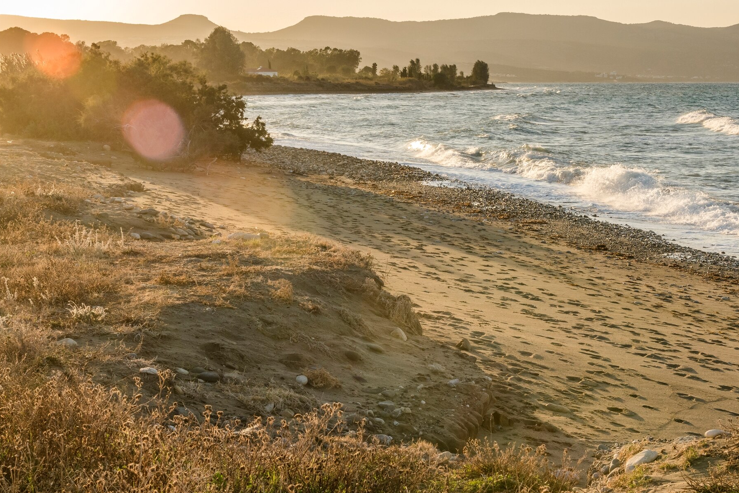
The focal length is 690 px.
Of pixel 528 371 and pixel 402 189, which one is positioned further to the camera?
pixel 402 189

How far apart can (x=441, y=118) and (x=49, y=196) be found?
41824 millimetres

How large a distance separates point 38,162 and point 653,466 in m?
15.5

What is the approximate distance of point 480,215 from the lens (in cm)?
1807

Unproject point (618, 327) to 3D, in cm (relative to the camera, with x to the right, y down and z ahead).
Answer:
(355, 118, 1004)

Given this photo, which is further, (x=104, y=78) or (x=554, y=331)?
(x=104, y=78)

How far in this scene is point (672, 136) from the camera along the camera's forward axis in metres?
41.2

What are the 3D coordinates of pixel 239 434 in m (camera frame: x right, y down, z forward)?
(-0.69, 1.00, 3.61)

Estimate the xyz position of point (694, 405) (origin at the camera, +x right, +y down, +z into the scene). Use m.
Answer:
(3.51, 1.73, 7.61)

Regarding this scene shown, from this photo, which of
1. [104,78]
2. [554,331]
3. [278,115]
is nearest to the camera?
[554,331]

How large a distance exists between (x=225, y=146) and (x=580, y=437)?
1736 centimetres

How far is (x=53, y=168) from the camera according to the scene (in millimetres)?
15496

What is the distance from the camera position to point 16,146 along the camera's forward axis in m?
18.8

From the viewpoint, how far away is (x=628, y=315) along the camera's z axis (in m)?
10.7

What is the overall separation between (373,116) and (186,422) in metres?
50.5

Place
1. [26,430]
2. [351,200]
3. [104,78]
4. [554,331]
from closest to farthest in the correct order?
[26,430] < [554,331] < [351,200] < [104,78]

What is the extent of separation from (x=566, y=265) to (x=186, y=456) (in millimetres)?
11557

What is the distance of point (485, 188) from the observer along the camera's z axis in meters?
22.7

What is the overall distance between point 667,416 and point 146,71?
60.8 ft

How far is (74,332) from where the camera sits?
17.7ft

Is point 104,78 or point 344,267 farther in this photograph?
point 104,78

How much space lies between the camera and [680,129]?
1827 inches

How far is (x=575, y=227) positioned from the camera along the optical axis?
17.3 meters
